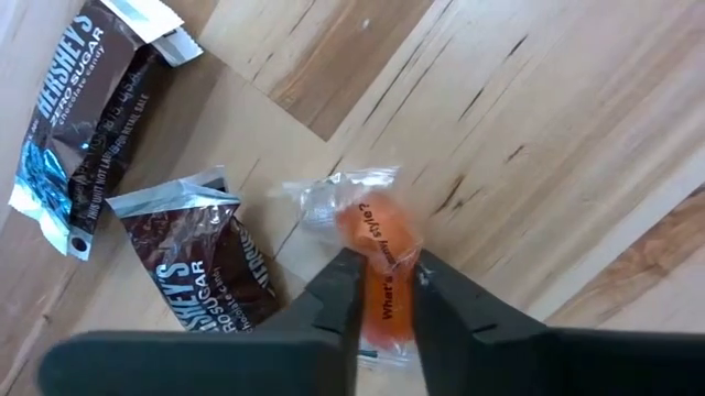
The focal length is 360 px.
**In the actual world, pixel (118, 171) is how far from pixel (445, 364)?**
It's about 0.099 meters.

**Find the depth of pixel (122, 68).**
0.085 meters, roughly.

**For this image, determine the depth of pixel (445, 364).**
Looks like 0.070 meters.

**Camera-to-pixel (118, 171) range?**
It's about 0.100 meters away.

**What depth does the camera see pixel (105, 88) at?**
I'd say 0.087 meters.

